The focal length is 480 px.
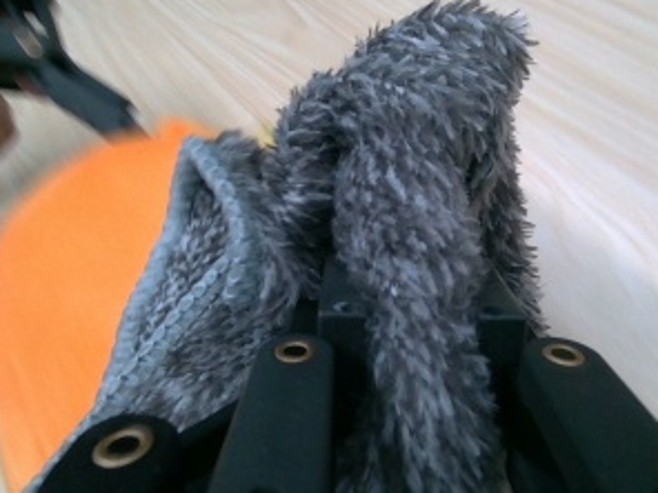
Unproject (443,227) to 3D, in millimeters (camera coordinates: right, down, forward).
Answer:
(17, -3, 72)

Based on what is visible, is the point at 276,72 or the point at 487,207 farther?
the point at 276,72

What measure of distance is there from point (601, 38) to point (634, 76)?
3.2 cm

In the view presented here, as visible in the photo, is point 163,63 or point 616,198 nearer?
point 616,198

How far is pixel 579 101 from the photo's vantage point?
0.218 metres

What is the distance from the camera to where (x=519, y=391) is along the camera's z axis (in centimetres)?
6.8

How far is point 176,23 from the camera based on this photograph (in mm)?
366

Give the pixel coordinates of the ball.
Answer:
[58, 307]

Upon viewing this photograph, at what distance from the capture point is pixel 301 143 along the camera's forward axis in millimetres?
83

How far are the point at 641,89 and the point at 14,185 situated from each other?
35.7cm

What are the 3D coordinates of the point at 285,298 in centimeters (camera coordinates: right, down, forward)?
(-0.8, 0.9, 8.6)

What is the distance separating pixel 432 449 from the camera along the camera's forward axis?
0.209 feet

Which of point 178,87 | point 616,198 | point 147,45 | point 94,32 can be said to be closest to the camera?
point 616,198

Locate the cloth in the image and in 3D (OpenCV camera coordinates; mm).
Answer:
[405, 196], at (12, -8, 73)

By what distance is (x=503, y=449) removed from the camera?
0.070 meters

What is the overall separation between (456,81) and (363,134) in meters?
0.017

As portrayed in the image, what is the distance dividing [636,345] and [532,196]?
0.071m

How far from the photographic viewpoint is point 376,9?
11.87 inches

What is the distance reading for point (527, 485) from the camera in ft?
0.210
